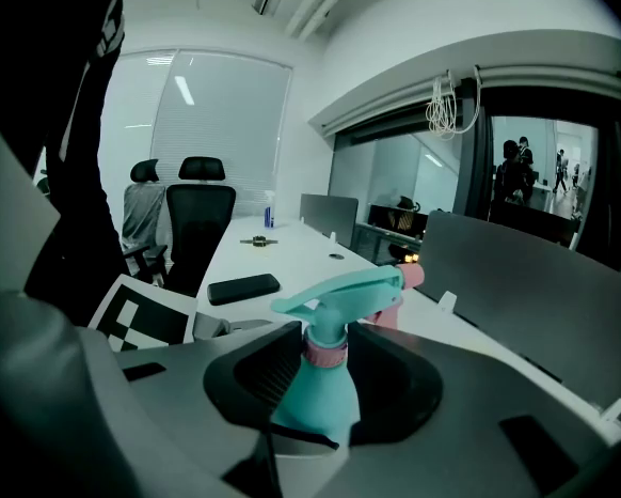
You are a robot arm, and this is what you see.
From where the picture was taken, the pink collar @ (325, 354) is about 87 mm away.
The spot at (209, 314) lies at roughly 289 mm from the camera.
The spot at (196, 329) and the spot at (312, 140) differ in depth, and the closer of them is the spot at (196, 329).
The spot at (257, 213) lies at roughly 1565 mm from the camera.
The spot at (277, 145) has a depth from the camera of 1400 mm.
